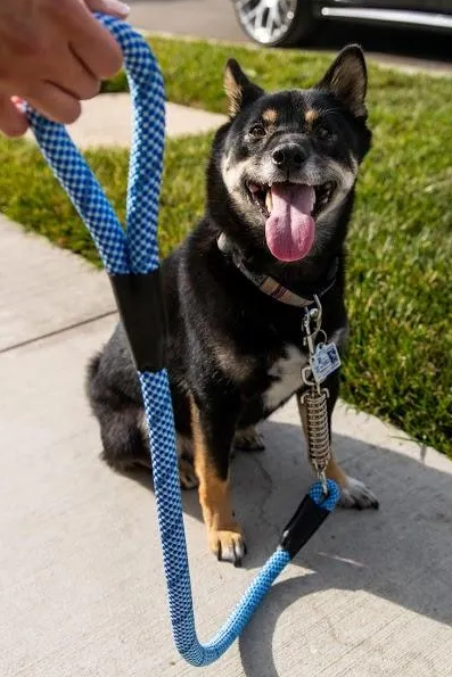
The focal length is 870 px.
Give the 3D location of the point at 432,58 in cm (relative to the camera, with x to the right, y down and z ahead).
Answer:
(167, -226, 691)

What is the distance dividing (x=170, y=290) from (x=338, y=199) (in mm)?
549

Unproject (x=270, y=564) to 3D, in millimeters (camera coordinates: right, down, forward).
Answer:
(107, 543, 2140)

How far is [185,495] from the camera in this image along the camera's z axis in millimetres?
2679

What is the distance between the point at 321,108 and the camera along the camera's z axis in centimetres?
241

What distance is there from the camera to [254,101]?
8.16ft

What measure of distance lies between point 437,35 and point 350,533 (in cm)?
626

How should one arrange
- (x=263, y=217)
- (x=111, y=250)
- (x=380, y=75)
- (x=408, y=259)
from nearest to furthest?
(x=111, y=250) → (x=263, y=217) → (x=408, y=259) → (x=380, y=75)

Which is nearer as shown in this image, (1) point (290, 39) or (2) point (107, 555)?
(2) point (107, 555)

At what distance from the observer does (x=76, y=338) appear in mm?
3360

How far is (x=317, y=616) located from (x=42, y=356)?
154cm

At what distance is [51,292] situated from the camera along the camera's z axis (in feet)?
12.1

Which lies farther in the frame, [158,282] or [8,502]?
[8,502]

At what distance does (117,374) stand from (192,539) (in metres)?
0.52

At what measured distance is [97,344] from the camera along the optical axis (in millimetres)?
3315

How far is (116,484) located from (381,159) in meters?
2.59

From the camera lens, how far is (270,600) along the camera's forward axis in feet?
7.19

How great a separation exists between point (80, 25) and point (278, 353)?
4.27ft

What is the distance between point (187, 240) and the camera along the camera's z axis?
2.53 meters

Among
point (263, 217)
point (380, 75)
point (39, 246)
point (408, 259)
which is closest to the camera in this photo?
point (263, 217)

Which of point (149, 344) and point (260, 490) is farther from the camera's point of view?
point (260, 490)

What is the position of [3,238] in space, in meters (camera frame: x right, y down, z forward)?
(-1.08, -0.49, 4.25)

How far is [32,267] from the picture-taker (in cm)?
393
